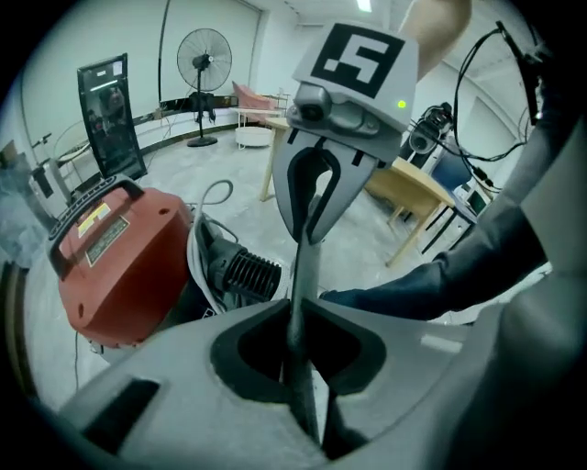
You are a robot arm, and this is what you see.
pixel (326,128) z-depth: 10.3 centimeters
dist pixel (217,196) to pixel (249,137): 101.6 centimeters
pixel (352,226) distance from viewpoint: 85.6 centimeters
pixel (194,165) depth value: 105.0 centimeters
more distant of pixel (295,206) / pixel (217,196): pixel (217,196)
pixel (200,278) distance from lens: 12.2 centimeters
